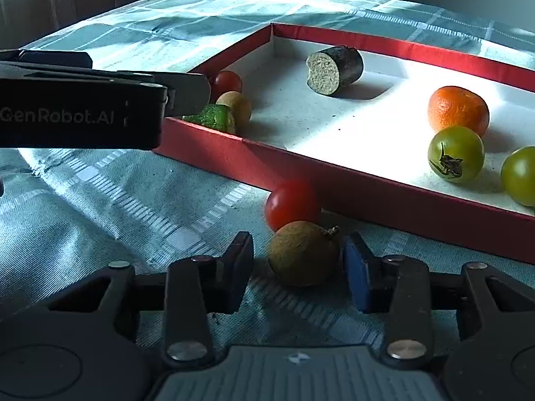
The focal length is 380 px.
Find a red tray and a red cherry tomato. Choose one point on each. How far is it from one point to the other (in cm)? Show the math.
Red tray: pixel (451, 218), depth ≈ 15.8 cm
Red cherry tomato: pixel (291, 208), depth ≈ 16.8 cm
Gap in the image plane ≈ 7.3 cm
Depth gap = 16.8 - 15.8 = 1.0 cm
Straight-line distance = sqrt(gap in the image plane^2 + depth gap^2) = sqrt(7.3^2 + 1.0^2) = 7.4 cm
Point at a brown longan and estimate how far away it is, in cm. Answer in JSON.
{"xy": [304, 252], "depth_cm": 13.0}
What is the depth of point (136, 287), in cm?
8.1
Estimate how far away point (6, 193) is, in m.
0.18
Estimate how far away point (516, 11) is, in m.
0.91
